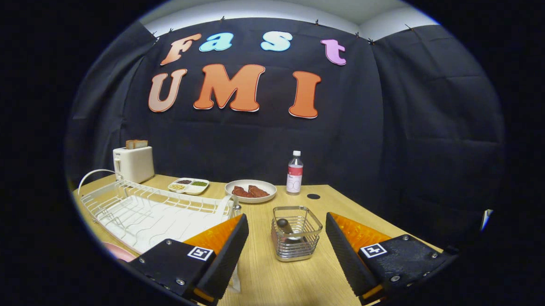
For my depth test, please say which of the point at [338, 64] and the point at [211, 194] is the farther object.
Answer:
The more distant is the point at [338, 64].
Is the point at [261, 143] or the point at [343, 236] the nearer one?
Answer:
The point at [343, 236] is closest.
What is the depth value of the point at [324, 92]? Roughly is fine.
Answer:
About 73 cm.
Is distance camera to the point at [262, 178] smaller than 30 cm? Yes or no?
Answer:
No
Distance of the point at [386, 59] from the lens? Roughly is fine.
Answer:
Roughly 60 cm.
